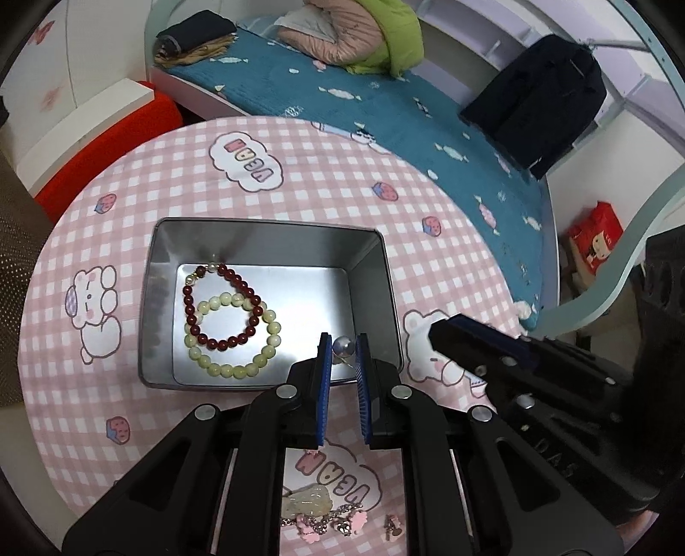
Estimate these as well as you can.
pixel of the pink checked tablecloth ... x=300, y=180
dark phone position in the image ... no dark phone in view
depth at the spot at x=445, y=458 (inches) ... 1.9
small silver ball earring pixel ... x=343, y=345
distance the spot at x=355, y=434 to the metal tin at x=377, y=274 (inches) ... 4.9
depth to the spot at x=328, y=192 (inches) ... 10.0
